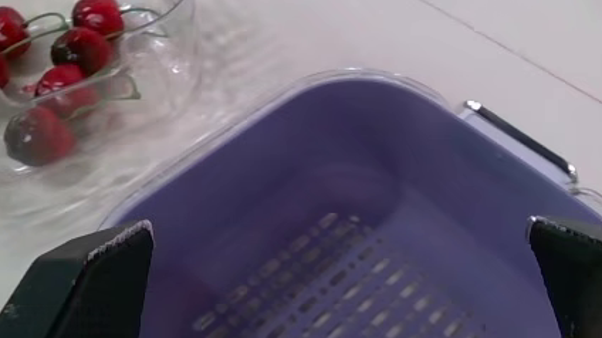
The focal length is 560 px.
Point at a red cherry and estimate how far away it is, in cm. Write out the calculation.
Pixel: (95, 12)
Edge pixels: (73, 14), (121, 14)
Span in pixels = 121 - 73 = 48 px
Actual span ~ 2.8 cm
Depth = focal length * actual span / span in pixels = 560 * 2.8 / 48 = 32.7 cm
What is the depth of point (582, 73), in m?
0.32
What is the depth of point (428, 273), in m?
0.23
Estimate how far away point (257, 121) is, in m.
0.19
